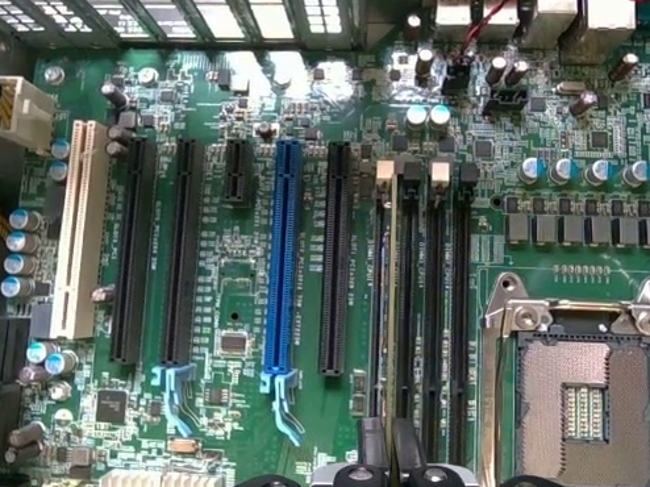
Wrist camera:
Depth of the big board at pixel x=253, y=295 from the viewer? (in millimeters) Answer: 210 millimeters
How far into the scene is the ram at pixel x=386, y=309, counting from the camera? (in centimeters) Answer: 20.3 centimeters
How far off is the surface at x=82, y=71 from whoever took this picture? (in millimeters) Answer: 228 millimeters
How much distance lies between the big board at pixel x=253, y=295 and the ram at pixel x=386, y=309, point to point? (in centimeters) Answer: 5.3 centimeters
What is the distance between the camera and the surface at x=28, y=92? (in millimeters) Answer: 207 millimeters
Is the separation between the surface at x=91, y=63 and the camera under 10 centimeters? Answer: nope
